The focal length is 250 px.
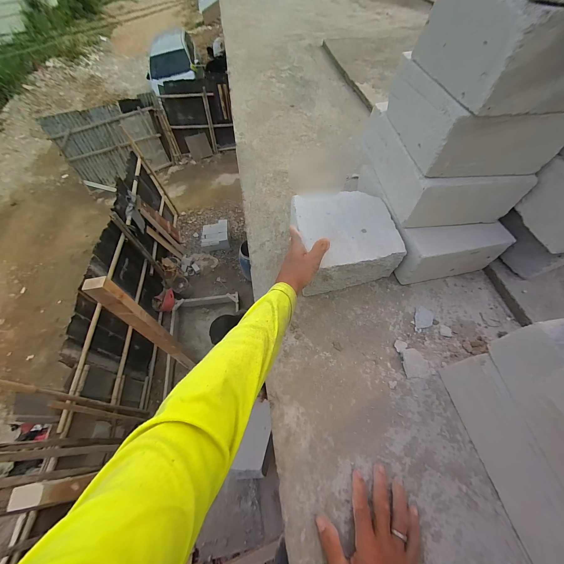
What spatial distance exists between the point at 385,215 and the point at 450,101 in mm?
204

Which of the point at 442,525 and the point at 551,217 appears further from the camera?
the point at 551,217

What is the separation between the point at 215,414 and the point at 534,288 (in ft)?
2.15

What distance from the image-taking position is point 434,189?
42.8 cm

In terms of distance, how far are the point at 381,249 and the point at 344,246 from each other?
0.07 metres

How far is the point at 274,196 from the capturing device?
70.5cm

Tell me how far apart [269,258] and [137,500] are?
470 mm

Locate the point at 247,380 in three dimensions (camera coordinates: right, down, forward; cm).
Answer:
(-3.9, 11.3, 28.4)

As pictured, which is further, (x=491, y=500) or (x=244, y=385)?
(x=491, y=500)

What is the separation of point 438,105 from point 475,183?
145mm

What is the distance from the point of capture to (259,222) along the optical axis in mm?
647

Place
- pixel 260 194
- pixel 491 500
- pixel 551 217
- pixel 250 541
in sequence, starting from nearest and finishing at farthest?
pixel 491 500, pixel 551 217, pixel 260 194, pixel 250 541

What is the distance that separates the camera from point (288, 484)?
1.202ft

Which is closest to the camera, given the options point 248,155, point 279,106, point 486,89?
point 486,89

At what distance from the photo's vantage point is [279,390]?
432mm

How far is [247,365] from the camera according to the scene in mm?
293

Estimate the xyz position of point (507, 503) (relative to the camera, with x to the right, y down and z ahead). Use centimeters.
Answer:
(31.4, 30.8, 34.7)

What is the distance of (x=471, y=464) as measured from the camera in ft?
1.25

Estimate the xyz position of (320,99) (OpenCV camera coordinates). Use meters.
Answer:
(0.157, -0.751, 1.028)

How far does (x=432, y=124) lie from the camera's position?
0.39 m

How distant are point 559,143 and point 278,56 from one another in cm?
137.0

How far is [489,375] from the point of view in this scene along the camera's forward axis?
353 mm

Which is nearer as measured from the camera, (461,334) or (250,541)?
(461,334)
